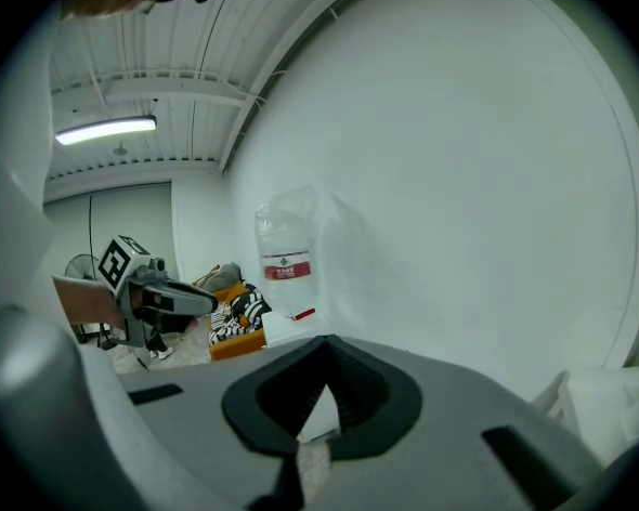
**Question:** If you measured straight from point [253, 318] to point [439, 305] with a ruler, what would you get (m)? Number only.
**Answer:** 1.436

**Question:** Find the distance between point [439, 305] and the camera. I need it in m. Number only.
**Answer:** 0.460

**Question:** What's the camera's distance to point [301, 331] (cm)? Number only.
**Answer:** 64.7

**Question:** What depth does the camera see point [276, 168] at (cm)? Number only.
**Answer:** 119.3

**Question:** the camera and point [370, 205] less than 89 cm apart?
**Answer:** Yes

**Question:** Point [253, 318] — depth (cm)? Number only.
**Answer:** 139.5

